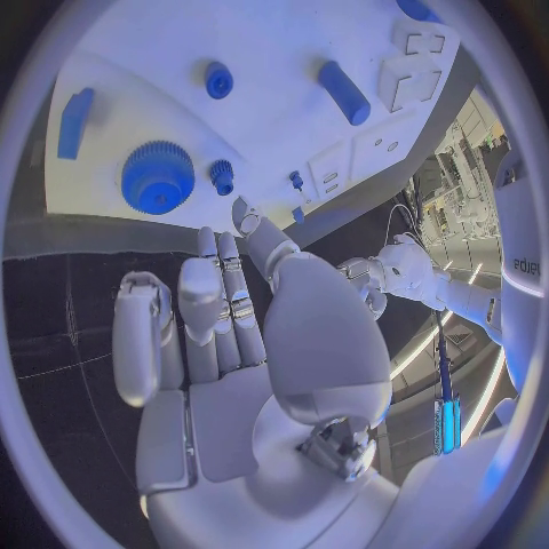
* **est. distance the point at 365,158 to the toothed blue gear located at 157,175:** 27.7 centimeters
* **est. distance the point at 289,175 to the point at 336,239:** 61.1 centimeters
* **est. distance the point at 367,207 to the point at 253,182:** 56.2 centimeters
* **est. distance the point at 208,199 to the point at 312,137:** 13.1 centimeters
* **the toothed blue gear located at 157,175 observed depth:** 8.6 centimeters
* **depth of the point at 367,207:** 52.9 centimeters
* **deeper object, the point at 336,239 vs the point at 289,175:** the point at 336,239
* **camera-to-point at 208,199 distance:** 16.7 centimeters
